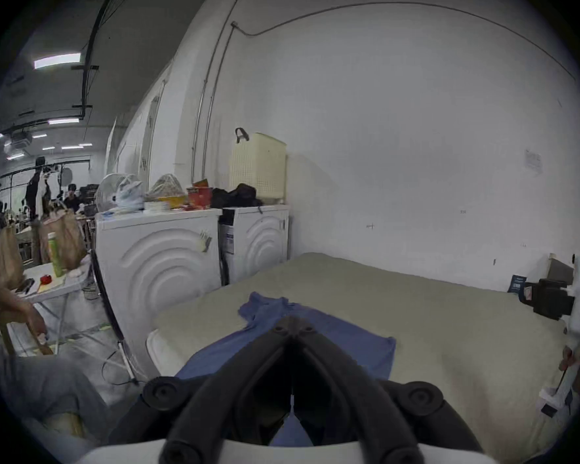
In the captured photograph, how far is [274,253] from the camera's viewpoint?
1314 mm

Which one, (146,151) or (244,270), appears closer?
(244,270)

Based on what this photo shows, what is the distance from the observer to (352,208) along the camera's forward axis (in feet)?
4.213

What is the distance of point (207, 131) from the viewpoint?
1566mm

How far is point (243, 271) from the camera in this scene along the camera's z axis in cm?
106.1

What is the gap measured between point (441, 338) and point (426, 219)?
32.52 inches

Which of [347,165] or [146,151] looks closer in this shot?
[347,165]

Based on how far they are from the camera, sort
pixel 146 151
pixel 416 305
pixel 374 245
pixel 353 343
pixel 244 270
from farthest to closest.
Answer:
1. pixel 146 151
2. pixel 374 245
3. pixel 244 270
4. pixel 416 305
5. pixel 353 343

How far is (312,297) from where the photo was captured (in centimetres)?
75.2

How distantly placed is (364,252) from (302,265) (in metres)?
0.481

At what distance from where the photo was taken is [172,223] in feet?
2.133

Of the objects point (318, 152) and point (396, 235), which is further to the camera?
point (318, 152)

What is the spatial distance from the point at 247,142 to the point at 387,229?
3.676 ft

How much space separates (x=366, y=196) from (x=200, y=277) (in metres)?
1.144

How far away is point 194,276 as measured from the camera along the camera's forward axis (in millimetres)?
769

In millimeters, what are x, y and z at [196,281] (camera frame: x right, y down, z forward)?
(-439, 225, 781)

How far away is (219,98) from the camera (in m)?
1.552

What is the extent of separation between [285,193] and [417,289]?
4.001ft

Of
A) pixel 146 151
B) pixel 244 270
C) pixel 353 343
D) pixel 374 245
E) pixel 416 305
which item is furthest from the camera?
pixel 146 151

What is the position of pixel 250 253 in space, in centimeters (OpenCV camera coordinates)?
(-23.5, 12.7, 109.8)

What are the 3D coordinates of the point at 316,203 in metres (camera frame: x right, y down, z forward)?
(0.203, -0.220, 1.431)

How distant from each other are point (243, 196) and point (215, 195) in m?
0.175

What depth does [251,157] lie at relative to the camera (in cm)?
115.8
